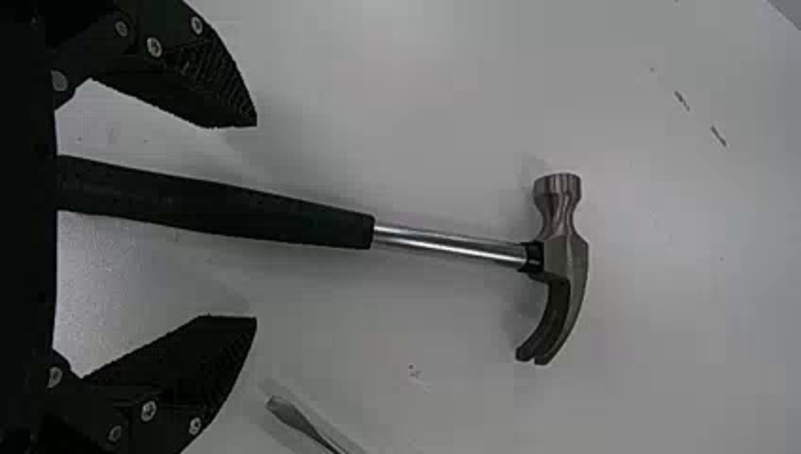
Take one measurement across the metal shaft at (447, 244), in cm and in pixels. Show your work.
Physical size ≈ 7.8 cm
Endpoints: (374, 232), (528, 258)
Size in pixels = √((528 - 374)² + (258 - 232)²) = 156 px
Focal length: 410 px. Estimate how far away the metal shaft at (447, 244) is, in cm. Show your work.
Depth = focal length × physical size / size in pixels = 410 × 7.8 / 156 = 20.5 cm
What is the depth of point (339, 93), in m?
0.212
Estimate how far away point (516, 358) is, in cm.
20.9
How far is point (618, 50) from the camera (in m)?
0.269
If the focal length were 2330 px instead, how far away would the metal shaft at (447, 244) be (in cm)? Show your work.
Depth = focal length × physical size / size in pixels = 2330 × 7.8 / 156 = 116.5 cm
